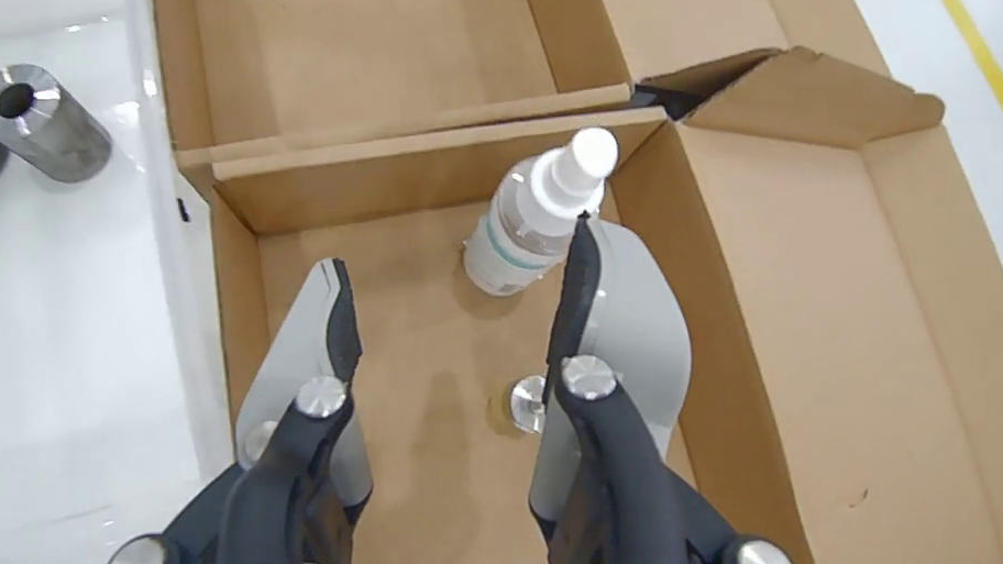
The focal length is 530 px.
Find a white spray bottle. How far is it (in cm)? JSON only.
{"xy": [532, 222], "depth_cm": 19.1}
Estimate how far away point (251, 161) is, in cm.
21.9
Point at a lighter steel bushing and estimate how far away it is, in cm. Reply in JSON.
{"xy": [37, 123], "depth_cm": 22.7}
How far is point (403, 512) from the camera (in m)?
0.254
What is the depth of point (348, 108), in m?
0.304
